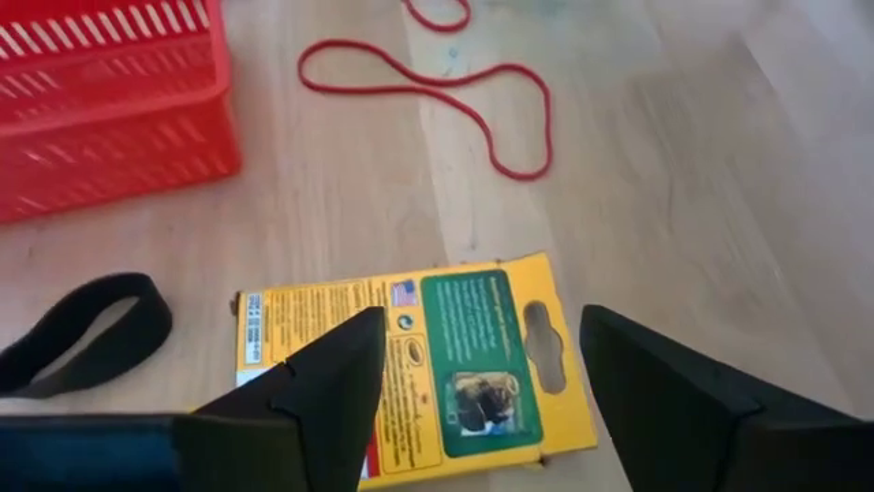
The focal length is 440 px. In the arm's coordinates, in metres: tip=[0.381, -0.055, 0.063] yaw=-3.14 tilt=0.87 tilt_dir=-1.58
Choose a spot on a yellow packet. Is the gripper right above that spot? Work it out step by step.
Yellow packet: at (415, 362)
Where the gripper would land: (466, 374)
Gap right in the image ≈ -0.018 m
Gap up in the image ≈ 0.003 m
Image right, in the arm's axes = (cos(yaw), sin(yaw)) = (cos(-3.14), sin(-3.14)) = (-1.000, -0.002)
Image up, in the arm's axes = (-sin(yaw), cos(yaw)) = (0.002, -1.000)
Move = gap right × image right + gap up × image up = -0.018 × (-1.000, -0.002) + 0.003 × (0.002, -1.000) = (0.018, -0.003) m
Goal = tip + move = (0.381, -0.055) + (0.018, -0.003) = (0.399, -0.058) m
Distance to move = √(0.018² + (-0.003)²) = 0.018 m
Lined up (within 0.02 m)? 0.018 < 0.02, so yes
